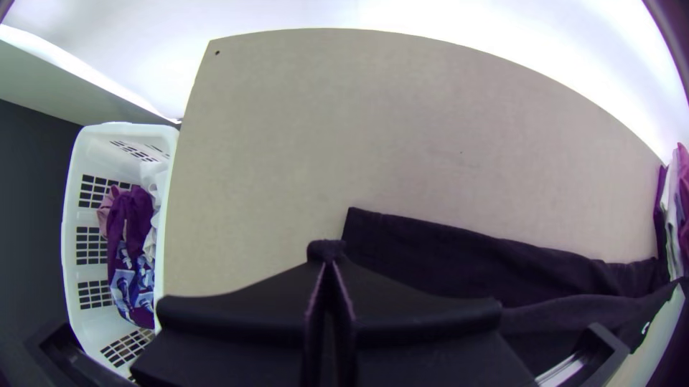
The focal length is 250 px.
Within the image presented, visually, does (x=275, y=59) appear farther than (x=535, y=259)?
Yes

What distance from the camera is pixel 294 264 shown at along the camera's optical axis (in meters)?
0.22

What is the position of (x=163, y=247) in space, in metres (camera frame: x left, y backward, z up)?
(0.203, -0.254, -0.061)

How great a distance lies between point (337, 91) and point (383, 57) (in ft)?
0.21

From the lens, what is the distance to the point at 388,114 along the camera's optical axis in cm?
22.1

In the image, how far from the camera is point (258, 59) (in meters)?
0.25

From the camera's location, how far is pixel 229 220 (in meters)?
0.24

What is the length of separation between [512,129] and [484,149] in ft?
0.16

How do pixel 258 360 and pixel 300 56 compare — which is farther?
pixel 300 56

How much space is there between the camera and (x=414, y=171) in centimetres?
21.4

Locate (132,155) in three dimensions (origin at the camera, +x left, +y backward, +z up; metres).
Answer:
(0.459, -0.444, 0.100)

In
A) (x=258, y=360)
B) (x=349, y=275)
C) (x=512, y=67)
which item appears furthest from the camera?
(x=512, y=67)

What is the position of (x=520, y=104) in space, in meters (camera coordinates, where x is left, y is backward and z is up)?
(-0.216, -0.198, 0.105)

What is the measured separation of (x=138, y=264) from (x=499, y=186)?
25.77 inches

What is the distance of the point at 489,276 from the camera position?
0.610ft

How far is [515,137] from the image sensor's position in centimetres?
19.9

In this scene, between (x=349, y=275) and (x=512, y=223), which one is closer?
(x=349, y=275)

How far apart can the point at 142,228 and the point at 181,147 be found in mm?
317

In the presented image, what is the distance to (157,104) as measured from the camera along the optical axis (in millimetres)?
564

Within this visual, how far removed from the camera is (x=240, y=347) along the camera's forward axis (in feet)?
0.14

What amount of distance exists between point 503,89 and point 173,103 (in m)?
0.74

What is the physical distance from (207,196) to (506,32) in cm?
41.7

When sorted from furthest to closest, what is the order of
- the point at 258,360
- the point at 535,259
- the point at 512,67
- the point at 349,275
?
the point at 512,67, the point at 535,259, the point at 349,275, the point at 258,360
